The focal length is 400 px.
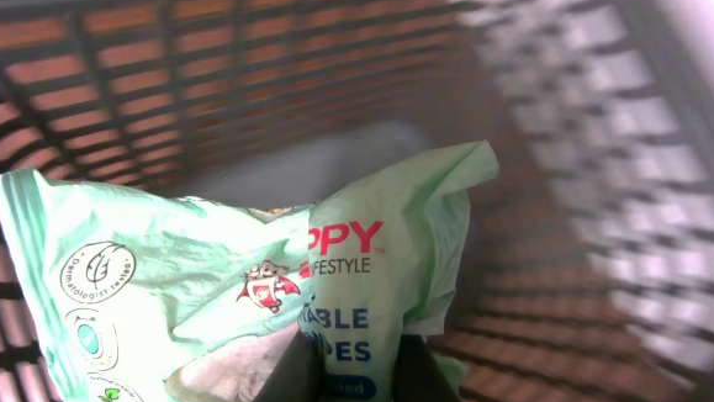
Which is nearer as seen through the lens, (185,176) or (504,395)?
(504,395)

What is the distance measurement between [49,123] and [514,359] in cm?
33.4

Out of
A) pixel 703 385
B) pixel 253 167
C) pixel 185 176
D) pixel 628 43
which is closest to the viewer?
pixel 703 385

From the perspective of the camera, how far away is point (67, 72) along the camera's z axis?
0.183m

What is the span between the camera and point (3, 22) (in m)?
0.148

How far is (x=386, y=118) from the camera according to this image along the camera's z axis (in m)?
0.431

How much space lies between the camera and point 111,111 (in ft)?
0.730

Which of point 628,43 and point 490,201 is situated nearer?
point 628,43

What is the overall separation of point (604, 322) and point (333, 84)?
268mm

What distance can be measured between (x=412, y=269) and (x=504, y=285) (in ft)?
1.180

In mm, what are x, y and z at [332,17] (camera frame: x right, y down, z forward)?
(-15, -109, 237)

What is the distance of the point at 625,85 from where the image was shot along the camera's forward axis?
272 millimetres

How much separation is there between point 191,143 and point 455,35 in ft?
0.744

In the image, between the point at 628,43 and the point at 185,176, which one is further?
the point at 185,176

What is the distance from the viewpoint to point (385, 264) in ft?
0.264

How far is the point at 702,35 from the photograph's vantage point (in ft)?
0.820

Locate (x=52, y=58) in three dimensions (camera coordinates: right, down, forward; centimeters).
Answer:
(-13.4, -6.3, 17.2)

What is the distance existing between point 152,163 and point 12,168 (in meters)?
0.093

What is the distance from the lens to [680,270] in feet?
0.899

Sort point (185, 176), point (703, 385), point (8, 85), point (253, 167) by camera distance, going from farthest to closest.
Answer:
point (253, 167), point (185, 176), point (703, 385), point (8, 85)

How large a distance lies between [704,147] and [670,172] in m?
0.024

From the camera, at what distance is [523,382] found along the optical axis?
0.266 meters

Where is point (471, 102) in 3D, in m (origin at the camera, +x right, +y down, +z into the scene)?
(0.108, -0.092, 0.381)
